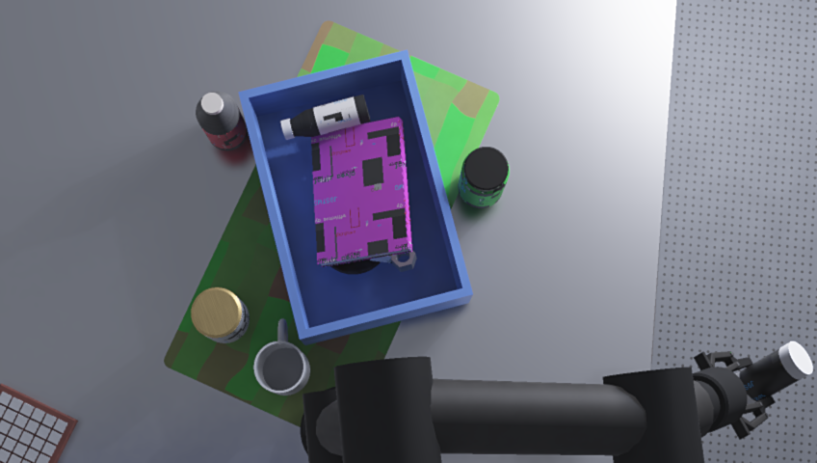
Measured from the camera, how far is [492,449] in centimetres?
140.5

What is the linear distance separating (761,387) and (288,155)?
2.698 ft

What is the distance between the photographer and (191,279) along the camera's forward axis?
2.087 metres

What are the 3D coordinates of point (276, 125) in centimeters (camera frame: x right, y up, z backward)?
(-20.8, 16.6, -212.2)

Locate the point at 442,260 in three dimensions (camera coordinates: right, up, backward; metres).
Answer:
(0.053, -0.045, -2.090)

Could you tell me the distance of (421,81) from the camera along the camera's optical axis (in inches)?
84.14

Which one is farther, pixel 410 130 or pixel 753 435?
pixel 753 435

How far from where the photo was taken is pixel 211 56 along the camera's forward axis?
2.143m

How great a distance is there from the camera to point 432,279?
2085 millimetres

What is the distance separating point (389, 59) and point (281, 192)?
0.273 m

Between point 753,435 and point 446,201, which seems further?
point 753,435

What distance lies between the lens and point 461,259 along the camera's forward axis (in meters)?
1.972

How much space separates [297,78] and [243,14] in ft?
0.681

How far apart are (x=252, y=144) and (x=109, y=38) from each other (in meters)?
0.338

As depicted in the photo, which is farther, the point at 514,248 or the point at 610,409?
the point at 514,248

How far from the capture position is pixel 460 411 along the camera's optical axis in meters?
1.377

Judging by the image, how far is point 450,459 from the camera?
2.046 meters
